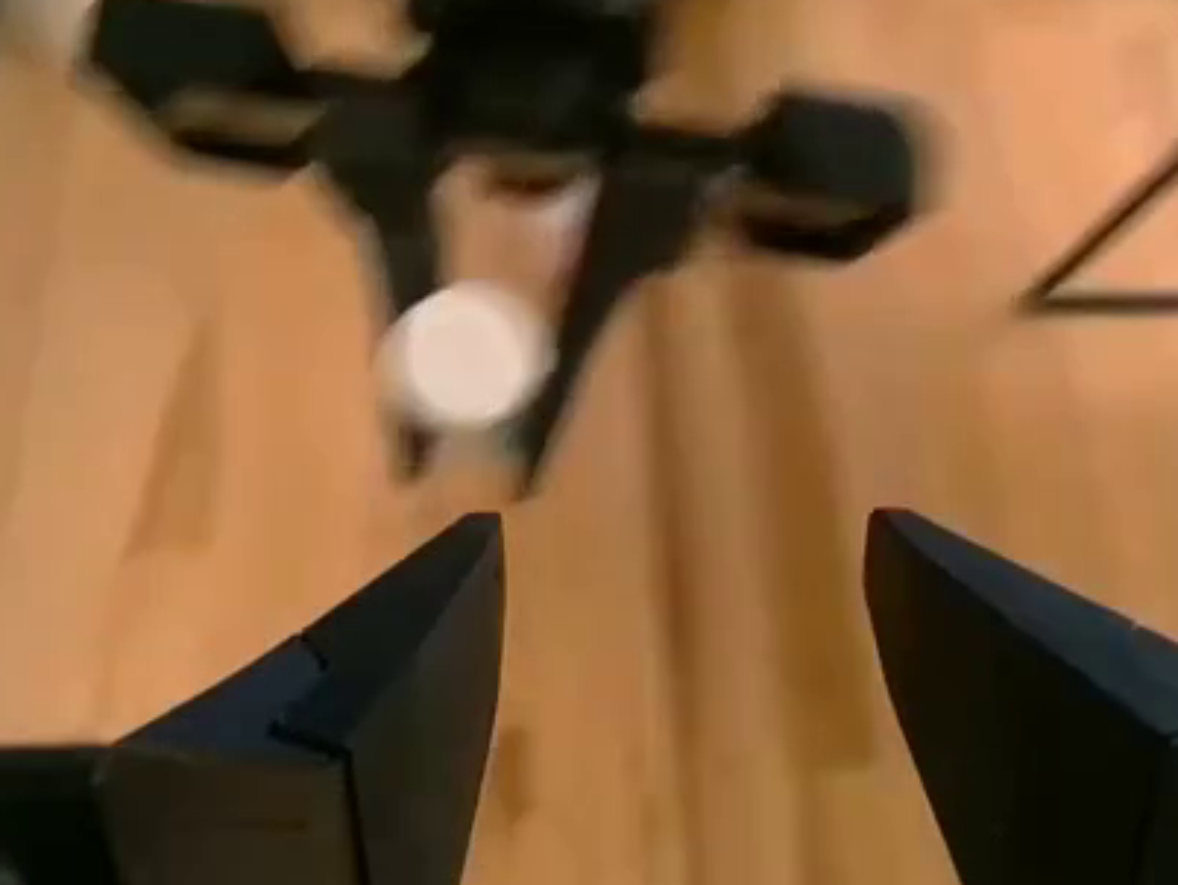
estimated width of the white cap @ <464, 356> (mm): 31
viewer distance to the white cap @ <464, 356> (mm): 177
